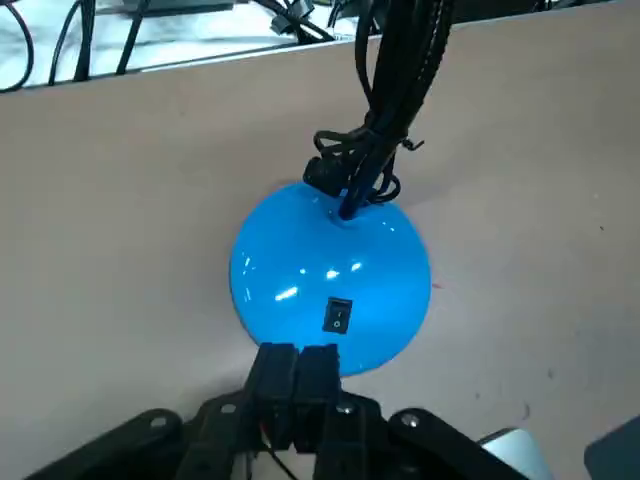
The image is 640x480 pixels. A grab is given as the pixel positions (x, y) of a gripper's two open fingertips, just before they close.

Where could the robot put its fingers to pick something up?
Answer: [[303, 316], [360, 328]]

